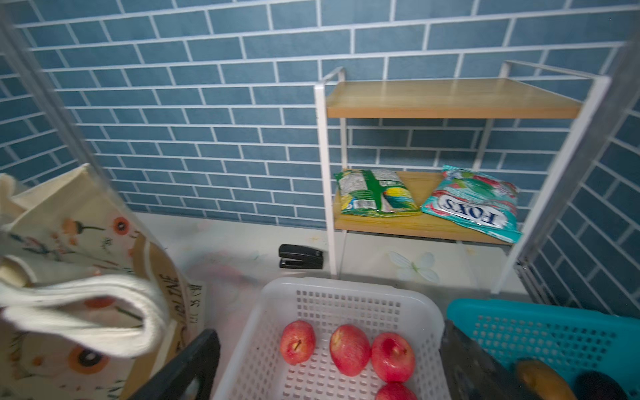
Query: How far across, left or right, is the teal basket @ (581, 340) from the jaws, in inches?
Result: Right 14in
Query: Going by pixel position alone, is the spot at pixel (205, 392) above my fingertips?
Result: No
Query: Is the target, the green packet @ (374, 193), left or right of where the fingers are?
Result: Right
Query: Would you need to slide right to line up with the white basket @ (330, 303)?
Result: Yes
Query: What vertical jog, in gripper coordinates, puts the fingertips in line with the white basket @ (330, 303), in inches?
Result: Down 8in
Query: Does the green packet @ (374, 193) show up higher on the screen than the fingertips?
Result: Yes
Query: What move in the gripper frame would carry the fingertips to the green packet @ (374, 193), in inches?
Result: Right 4in, down 3in and forward 12in
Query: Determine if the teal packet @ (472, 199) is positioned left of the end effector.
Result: No
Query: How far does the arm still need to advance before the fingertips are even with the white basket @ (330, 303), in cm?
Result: 20cm
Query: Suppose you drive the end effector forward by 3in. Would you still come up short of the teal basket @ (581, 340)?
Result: Yes
